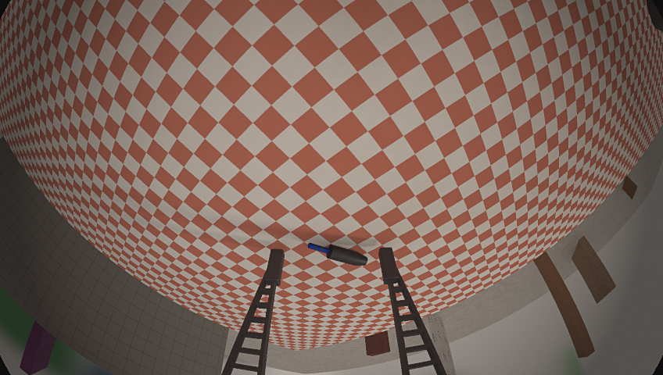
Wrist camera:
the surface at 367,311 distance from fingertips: 0.12 meters
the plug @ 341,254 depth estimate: 0.13 meters
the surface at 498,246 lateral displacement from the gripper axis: right by 0.14 meters
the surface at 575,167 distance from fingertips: 0.20 meters
